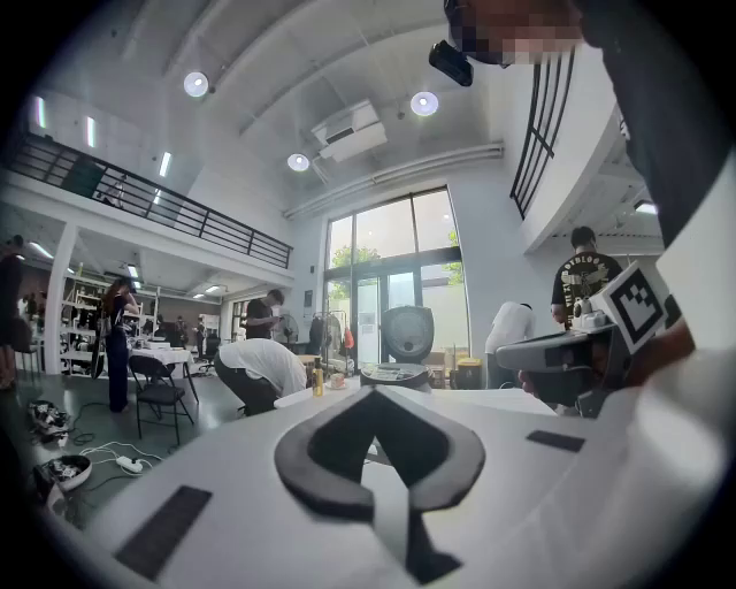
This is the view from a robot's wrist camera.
The image puts the surface at x=454, y=269 at a depth of 3.3 m.
In this photo, of the surface at x=284, y=247 and the cooker @ x=396, y=372, the more distant one is the surface at x=284, y=247.
The camera is separated from the surface at x=414, y=145 by 3.5 m.
The estimated depth of the surface at x=442, y=316 from the camera is 3.3 m.
The surface at x=376, y=166 and the surface at x=458, y=320 differ in depth, and the closer of them is the surface at x=458, y=320.
Along the camera's viewing axis, the surface at x=355, y=224 is 4.6 m out.
